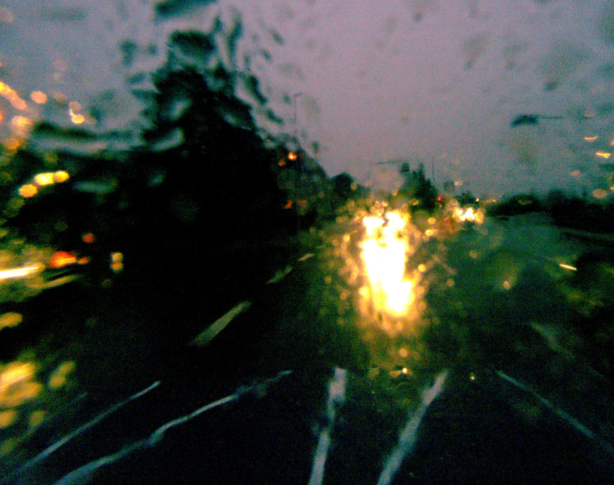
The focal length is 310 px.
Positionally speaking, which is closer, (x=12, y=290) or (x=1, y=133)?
(x=12, y=290)

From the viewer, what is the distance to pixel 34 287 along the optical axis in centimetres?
567

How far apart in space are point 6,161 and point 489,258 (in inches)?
1661

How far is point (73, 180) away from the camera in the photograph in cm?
2048

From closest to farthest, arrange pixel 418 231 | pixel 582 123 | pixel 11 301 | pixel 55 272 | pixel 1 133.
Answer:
pixel 11 301 < pixel 55 272 < pixel 582 123 < pixel 418 231 < pixel 1 133

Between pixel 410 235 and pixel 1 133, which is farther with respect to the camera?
pixel 1 133

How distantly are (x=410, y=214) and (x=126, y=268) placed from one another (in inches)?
1358

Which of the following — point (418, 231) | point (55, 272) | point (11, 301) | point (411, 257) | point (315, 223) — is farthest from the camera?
point (315, 223)

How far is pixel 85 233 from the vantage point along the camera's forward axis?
13.9 metres

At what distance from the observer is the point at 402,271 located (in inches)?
318

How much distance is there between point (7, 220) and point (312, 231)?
27019 mm

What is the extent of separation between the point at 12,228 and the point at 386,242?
32.3m

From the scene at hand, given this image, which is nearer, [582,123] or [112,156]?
[582,123]

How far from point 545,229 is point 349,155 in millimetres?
15963

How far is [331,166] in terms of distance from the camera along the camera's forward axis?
2630 centimetres

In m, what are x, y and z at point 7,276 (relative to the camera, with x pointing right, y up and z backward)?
(-4.46, -0.48, -5.36)

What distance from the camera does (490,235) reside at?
16.2 metres

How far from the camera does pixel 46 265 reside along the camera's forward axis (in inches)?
243

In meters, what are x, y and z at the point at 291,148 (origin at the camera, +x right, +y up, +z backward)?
(-1.64, 12.77, -41.47)

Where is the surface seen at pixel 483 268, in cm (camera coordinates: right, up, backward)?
(481, -70, -785)

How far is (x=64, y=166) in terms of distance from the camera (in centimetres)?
3869

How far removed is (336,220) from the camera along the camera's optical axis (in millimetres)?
39881

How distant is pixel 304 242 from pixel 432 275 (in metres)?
8.88
